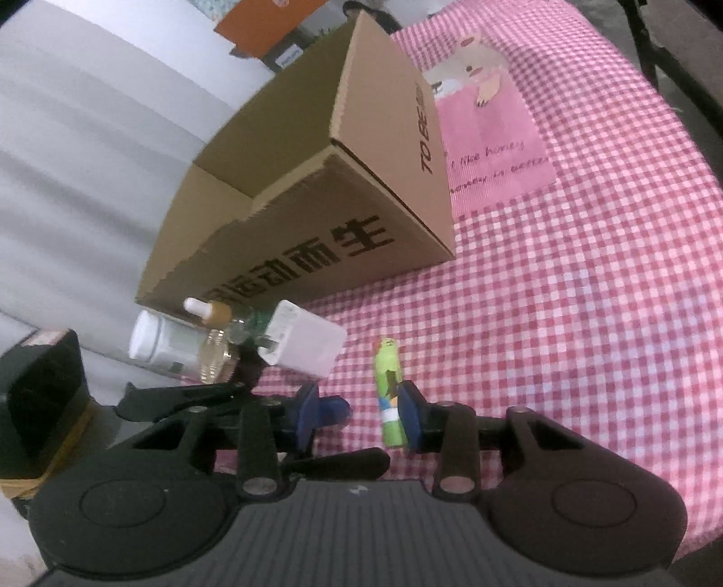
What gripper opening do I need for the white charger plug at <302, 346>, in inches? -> Somewhere near 2.2 in.
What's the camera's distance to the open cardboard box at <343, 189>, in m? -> Roughly 0.163 m from the viewpoint.
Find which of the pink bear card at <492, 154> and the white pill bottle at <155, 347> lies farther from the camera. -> Farther: the white pill bottle
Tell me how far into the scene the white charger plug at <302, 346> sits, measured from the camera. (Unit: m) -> Estimated at 0.232 m.
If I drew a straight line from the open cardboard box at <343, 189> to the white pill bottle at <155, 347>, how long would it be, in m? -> It's about 0.245 m.
